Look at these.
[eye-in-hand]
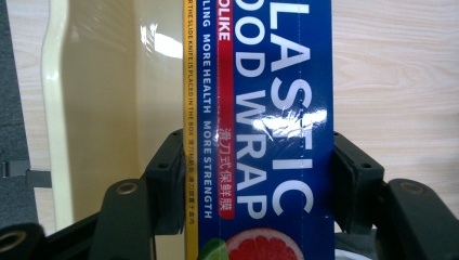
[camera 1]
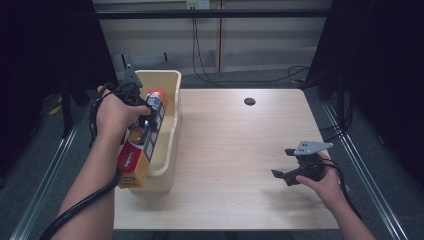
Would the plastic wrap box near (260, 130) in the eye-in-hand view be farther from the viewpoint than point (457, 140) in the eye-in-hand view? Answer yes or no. no
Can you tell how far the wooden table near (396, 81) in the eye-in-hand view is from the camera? 335 millimetres
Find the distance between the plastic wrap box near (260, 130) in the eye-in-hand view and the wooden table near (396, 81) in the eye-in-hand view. 349 millimetres
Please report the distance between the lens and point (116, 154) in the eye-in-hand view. 214 millimetres
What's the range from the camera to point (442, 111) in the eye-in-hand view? 360 millimetres
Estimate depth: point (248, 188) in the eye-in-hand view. 80 millimetres
